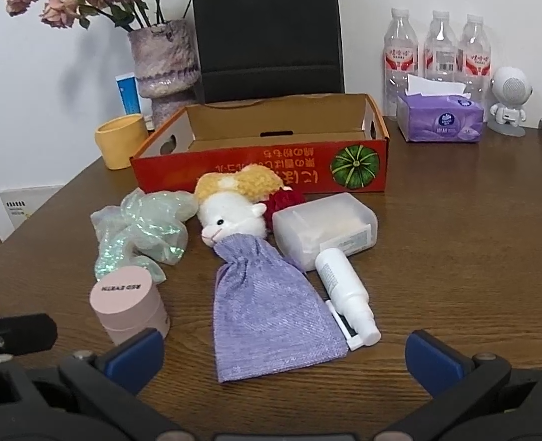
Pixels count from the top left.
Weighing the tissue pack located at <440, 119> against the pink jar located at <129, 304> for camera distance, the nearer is the pink jar.
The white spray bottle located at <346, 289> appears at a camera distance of 28.2 cm.
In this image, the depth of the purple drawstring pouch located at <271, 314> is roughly 29.0 cm.
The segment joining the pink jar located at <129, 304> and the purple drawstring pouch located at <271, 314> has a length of 11.2 cm.
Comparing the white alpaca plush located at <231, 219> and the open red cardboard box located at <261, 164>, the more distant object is the open red cardboard box.
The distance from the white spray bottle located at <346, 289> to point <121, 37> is 80.8 cm.
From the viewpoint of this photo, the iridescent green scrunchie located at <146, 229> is 35.8 cm away.
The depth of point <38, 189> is 109.2 cm.
